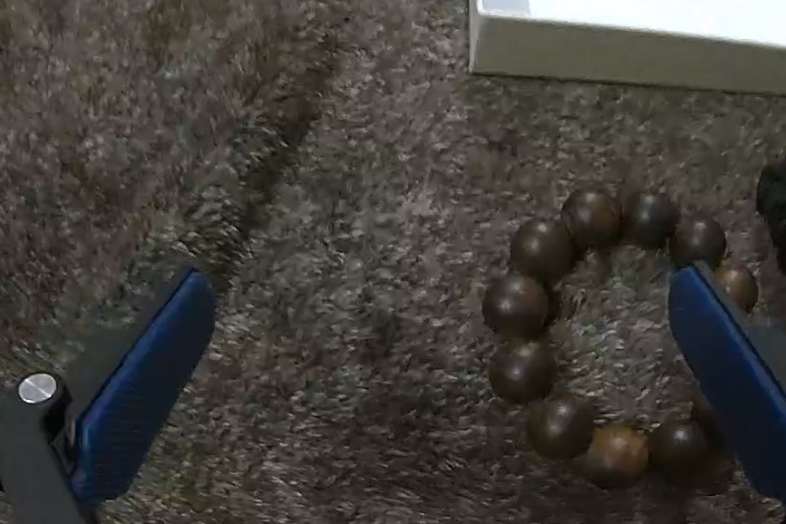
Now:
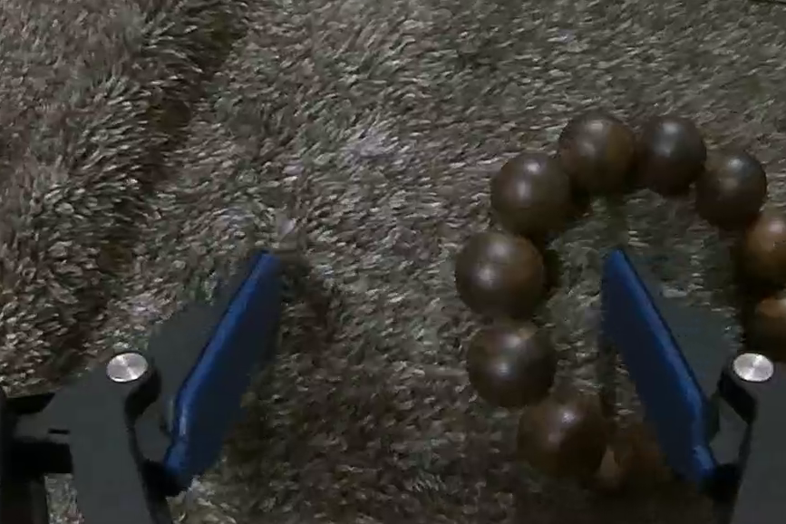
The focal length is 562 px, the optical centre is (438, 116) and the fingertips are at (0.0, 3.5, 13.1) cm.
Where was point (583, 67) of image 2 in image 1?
[583, 151]
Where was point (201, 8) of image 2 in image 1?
[288, 96]
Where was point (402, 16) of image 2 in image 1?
[445, 109]
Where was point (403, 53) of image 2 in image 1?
[445, 138]
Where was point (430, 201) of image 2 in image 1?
[464, 251]
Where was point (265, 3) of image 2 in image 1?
[335, 93]
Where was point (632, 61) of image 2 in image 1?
[623, 145]
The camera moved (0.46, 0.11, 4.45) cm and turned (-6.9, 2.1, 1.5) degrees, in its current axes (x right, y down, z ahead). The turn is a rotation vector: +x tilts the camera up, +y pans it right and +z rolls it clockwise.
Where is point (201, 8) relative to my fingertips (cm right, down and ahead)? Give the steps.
Match in image 1: (288, 96)
Lens distortion: too large to triangulate
Estimated depth ≈ 13.7 cm
Right of the camera ≈ -6.2 cm
Down from the camera ≈ -2.9 cm
From the fingertips = (right, down, depth) - fingertips = (-6.2, -2.9, 13.7) - (0.0, 3.5, 13.1) = (-6.2, -6.4, 0.6) cm
Would the fingertips close on that exact spot? no
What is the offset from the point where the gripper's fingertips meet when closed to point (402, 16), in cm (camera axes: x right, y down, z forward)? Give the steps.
Match in image 1: (445, 109)
Lens distortion: small
With the camera's turn undone = (445, 109) rotated by (6.9, -2.1, -1.5) degrees = (423, 41)
Parallax in y = 41 - 16 = 25 px
Pixels from centre = 41 - 116 = -75 px
Depth = (focal length * move down - pixels from centre * move ahead) / parallax = (562 * 0.11 - (-75) * 4.45) / 25 = (61.82 - (-333.75)) / 25 = 395.57 / 25 = 15.8 cm
Right of the camera = (x - centre x) * depth / focal length = (402 - 438) * 15.8 / 562 = -1.0 cm
Down from the camera = (y - centre y) * depth / focal length = (16 - 116) * 15.8 / 562 = -2.8 cm
From the fingertips = (right, down, depth) - fingertips = (-1.0, -2.8, 15.8) - (0.0, 3.5, 13.1) = (-1.0, -6.3, 2.7) cm
Would the fingertips close on that exact spot? no
